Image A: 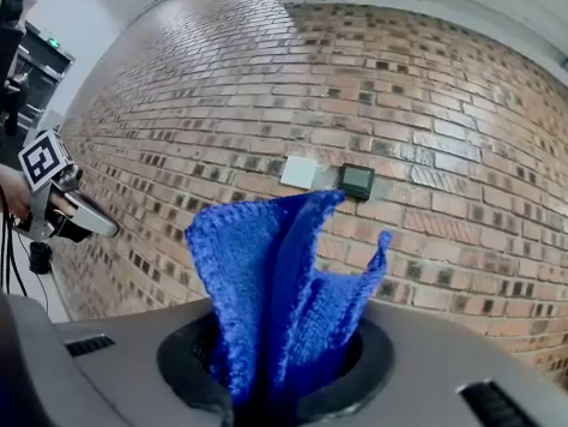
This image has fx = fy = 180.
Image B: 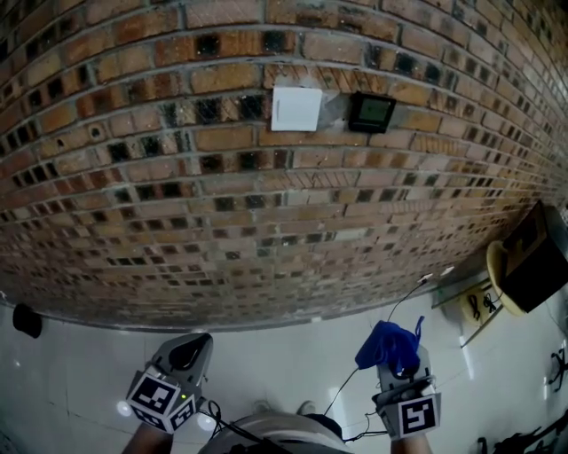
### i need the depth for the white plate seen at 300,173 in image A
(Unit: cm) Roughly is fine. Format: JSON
{"estimate_cm": 51}

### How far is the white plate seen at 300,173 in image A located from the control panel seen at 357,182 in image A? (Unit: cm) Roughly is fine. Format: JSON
{"estimate_cm": 16}

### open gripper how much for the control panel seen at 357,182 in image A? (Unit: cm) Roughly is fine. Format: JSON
{"estimate_cm": 9}

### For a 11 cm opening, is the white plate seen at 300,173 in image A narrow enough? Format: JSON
{"estimate": true}

